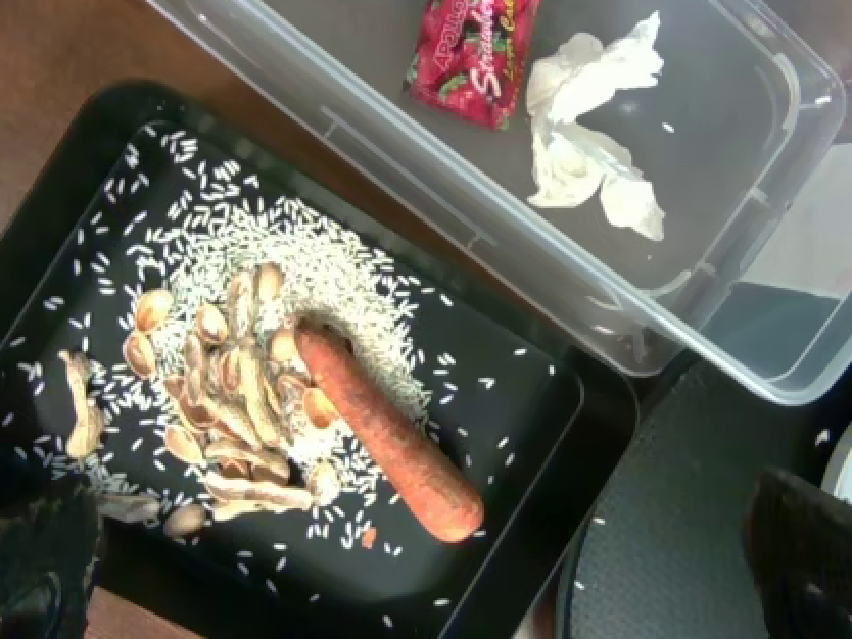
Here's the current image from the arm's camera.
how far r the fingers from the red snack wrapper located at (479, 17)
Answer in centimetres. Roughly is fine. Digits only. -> 25
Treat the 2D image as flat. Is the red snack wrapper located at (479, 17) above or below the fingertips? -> above
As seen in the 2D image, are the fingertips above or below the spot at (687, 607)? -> above
